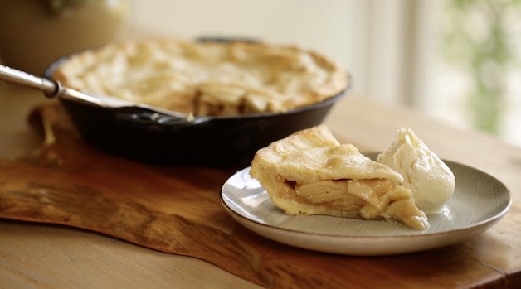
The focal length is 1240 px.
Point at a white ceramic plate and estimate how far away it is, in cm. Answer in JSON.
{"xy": [370, 235], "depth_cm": 80.8}
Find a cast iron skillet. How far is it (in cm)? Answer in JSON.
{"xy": [184, 132], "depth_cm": 101.5}
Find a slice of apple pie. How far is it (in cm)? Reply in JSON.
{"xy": [332, 180], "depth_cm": 85.1}
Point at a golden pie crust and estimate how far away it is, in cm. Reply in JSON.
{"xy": [206, 76], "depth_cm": 122.9}
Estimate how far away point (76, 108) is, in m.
1.069
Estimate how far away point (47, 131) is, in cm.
118.4
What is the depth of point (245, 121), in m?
1.009
